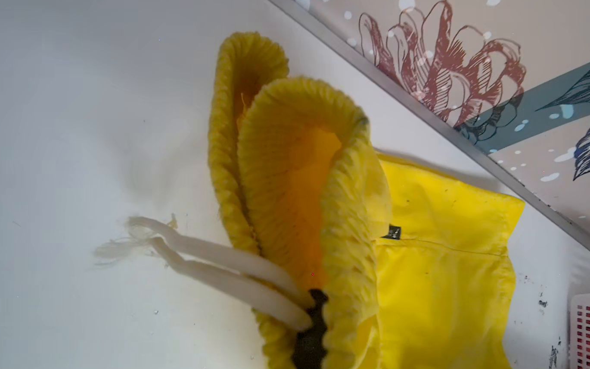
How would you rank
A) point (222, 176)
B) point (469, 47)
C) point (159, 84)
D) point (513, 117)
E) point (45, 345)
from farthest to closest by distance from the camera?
point (513, 117) > point (469, 47) > point (159, 84) > point (45, 345) > point (222, 176)

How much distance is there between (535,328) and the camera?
0.437m

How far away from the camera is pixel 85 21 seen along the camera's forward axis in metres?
0.254

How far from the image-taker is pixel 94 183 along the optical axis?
0.785 ft

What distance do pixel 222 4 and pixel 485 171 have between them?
1.367ft

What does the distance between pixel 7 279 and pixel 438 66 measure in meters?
0.460

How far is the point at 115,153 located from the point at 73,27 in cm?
9.7

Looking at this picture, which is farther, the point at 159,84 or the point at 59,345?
the point at 159,84

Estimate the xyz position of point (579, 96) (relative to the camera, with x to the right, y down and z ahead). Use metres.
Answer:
(0.348, -0.100, 0.337)

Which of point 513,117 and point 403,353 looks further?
point 513,117

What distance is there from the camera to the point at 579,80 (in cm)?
32.1

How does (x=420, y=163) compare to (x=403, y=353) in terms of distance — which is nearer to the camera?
(x=403, y=353)

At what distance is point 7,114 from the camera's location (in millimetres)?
226

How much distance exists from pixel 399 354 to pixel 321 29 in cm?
36.6

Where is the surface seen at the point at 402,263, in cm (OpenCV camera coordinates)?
(12.5, 8.6, 32.4)

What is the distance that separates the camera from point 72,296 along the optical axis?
222 mm

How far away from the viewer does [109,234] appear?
0.238m

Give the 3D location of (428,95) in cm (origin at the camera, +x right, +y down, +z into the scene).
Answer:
(19.2, -11.9, 41.2)

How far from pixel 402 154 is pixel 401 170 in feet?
0.119

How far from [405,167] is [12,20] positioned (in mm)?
368

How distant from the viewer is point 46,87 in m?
0.237

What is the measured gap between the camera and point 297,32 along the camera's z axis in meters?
0.333

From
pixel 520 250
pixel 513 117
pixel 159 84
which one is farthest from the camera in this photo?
pixel 520 250
